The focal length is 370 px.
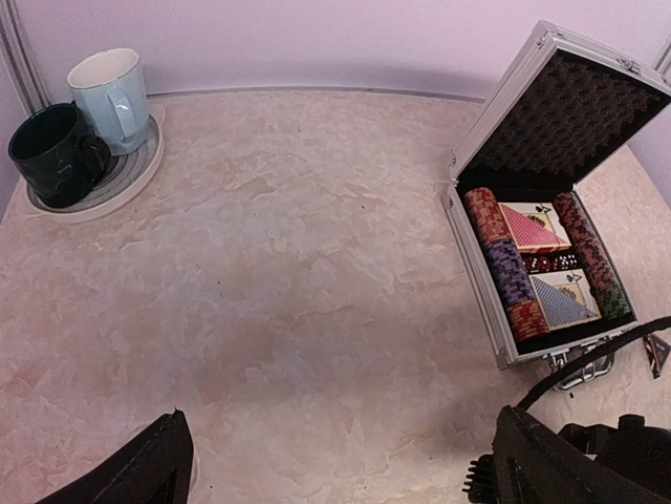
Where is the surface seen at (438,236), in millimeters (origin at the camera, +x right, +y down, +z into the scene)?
(111, -18, 394)

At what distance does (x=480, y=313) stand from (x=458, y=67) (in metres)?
0.414

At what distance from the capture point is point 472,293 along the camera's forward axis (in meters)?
0.361

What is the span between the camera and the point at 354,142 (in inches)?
18.06

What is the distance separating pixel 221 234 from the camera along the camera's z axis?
0.357 m

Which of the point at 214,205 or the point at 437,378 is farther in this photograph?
the point at 214,205

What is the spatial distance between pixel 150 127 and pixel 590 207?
2.078 feet

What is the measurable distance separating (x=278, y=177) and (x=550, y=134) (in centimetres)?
30.9

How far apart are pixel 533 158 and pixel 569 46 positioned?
18.5 cm

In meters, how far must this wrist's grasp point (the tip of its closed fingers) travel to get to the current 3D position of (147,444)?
0.052

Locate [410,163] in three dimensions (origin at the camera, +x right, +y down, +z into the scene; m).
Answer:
(0.093, -0.113, 0.452)

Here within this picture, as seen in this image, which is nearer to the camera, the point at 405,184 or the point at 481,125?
the point at 481,125

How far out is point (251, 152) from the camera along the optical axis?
1.391ft

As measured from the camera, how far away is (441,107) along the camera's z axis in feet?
1.762

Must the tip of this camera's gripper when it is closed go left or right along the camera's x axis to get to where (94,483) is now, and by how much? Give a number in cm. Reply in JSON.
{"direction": "left", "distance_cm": 5.1}

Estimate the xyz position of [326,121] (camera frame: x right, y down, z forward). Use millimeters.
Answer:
(-14, -175, 474)

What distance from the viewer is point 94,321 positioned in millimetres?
287

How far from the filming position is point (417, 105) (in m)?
0.530

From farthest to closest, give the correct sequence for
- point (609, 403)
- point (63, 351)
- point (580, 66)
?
point (609, 403), point (63, 351), point (580, 66)

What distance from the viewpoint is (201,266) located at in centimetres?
33.5

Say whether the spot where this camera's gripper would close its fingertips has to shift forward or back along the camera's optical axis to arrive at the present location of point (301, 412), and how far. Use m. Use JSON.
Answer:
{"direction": "forward", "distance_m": 0.184}

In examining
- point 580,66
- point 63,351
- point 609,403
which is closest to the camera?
point 580,66

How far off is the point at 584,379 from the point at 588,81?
292mm

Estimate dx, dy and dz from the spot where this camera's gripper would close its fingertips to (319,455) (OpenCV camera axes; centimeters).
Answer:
(-1.5, 10.7, 16.7)

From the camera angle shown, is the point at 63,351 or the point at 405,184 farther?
the point at 405,184

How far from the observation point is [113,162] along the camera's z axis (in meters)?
0.374

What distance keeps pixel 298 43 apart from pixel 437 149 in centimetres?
24.9
